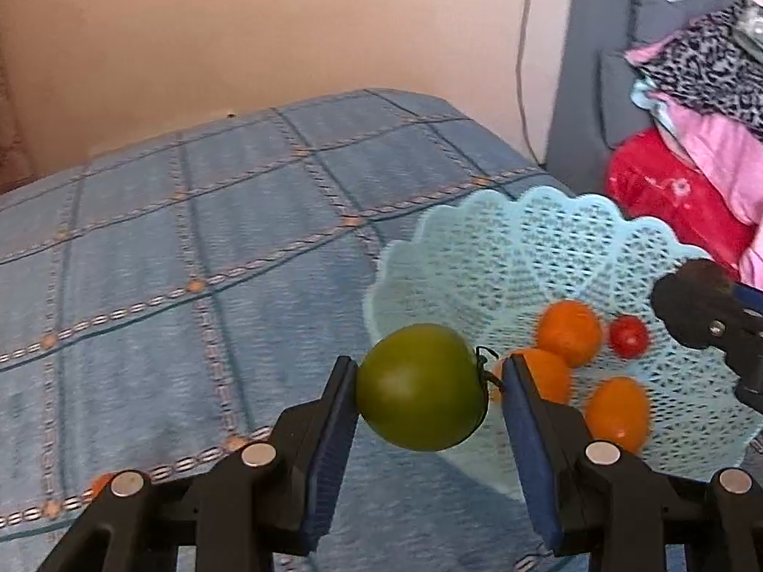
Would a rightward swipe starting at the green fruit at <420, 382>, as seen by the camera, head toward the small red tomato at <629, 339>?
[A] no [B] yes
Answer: [B] yes
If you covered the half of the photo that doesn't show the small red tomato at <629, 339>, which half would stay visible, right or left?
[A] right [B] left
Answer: [A] right
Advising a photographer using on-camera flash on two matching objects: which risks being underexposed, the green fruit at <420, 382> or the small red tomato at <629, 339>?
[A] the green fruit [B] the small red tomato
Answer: [B] the small red tomato
